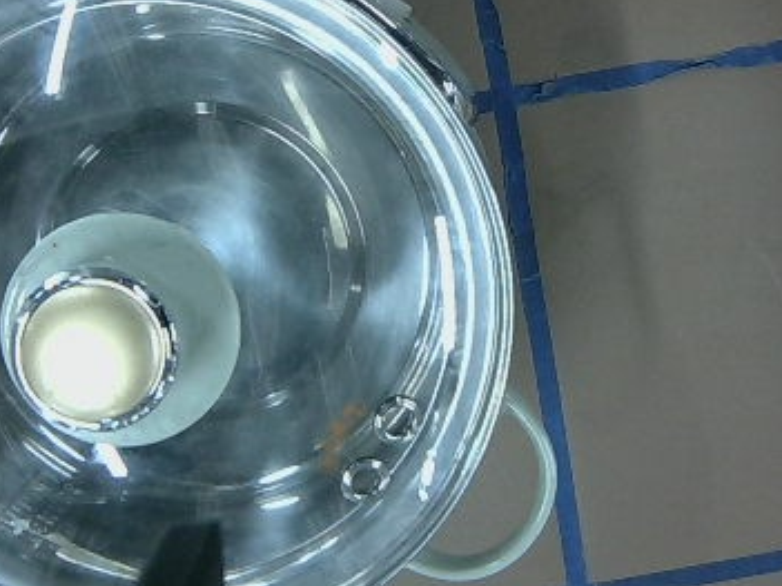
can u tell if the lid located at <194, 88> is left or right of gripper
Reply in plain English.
Pretty sure it's left.
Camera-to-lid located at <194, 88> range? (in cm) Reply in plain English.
The camera is 40.0 centimetres from the lid located at <194, 88>.
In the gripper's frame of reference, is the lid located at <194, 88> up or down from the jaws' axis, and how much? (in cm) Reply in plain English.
The gripper's vertical error to the lid located at <194, 88>, expressed in its own frame, is 6.6 centimetres up.
